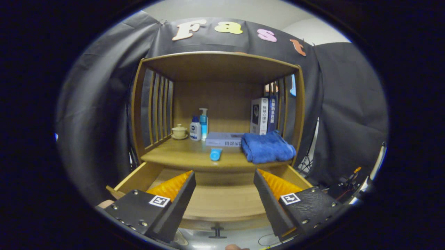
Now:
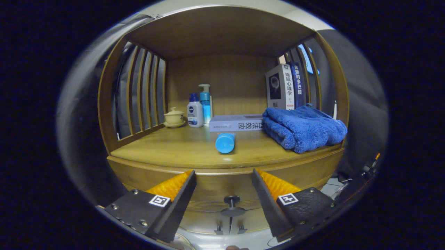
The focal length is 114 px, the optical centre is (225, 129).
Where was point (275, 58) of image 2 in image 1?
[262, 86]
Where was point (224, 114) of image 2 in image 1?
[217, 131]
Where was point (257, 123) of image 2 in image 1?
[238, 141]
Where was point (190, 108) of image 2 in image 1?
[192, 127]
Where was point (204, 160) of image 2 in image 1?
[203, 163]
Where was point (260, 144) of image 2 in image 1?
[236, 157]
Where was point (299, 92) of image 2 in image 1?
[272, 121]
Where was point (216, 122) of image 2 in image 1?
[210, 139]
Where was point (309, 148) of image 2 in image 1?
[260, 161]
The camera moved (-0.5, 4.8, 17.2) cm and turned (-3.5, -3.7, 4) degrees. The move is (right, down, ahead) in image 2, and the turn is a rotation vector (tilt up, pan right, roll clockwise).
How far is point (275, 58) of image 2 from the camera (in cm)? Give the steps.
Same point in image 1: (262, 86)
Lens distortion: too large to triangulate
Estimated depth ≈ 41.4 cm
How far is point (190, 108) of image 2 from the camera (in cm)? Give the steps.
Same point in image 1: (192, 127)
Lens distortion: too large to triangulate
Estimated depth ≈ 38.5 cm
